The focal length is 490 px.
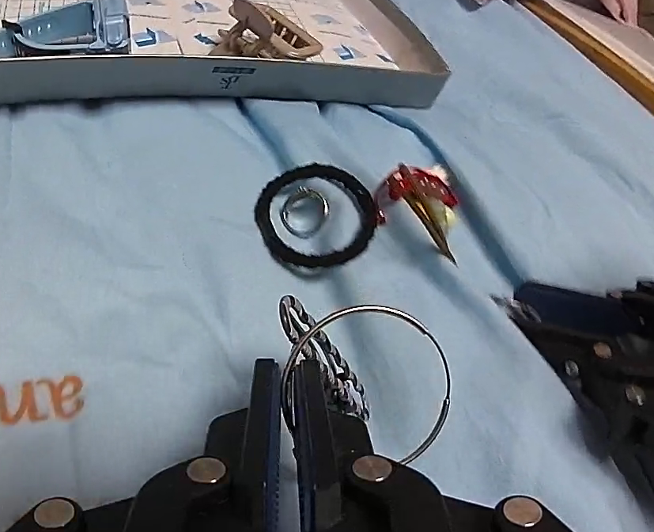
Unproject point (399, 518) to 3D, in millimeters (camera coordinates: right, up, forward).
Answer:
(11, -38, 65)

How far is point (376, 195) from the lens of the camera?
0.217 meters

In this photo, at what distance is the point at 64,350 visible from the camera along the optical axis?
13.3cm

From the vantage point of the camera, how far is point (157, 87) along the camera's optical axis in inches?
8.99

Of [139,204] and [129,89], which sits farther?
[129,89]

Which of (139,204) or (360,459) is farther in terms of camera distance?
(139,204)

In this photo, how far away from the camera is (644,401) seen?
0.416ft

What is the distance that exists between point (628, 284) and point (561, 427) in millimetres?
110

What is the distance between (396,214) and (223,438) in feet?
0.497

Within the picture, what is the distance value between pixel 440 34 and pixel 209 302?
13.02 inches

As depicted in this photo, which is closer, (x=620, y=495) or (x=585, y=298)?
(x=620, y=495)

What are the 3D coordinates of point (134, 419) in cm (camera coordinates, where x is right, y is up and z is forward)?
(-5.4, -4.4, 12.5)

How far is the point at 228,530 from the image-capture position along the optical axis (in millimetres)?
65

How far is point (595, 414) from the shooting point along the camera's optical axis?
6.40 inches

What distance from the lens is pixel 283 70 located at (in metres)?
0.253

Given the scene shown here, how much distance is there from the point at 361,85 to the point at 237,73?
0.273 feet

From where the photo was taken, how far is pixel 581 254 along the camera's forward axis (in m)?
0.231
